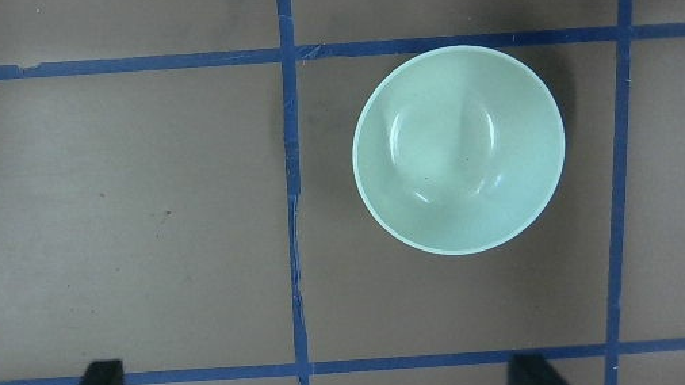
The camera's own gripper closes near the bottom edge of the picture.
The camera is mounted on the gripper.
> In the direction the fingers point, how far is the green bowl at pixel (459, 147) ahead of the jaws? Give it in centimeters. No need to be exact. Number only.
29
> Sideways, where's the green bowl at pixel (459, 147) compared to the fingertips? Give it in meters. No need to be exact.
right by 0.13
